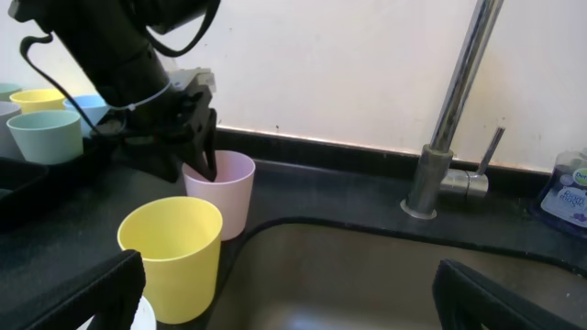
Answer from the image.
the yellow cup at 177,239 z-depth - 27 centimeters
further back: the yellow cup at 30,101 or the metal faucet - the yellow cup
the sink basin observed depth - 31 centimeters
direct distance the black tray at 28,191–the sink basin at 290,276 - 30 centimeters
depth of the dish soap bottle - 40 centimeters
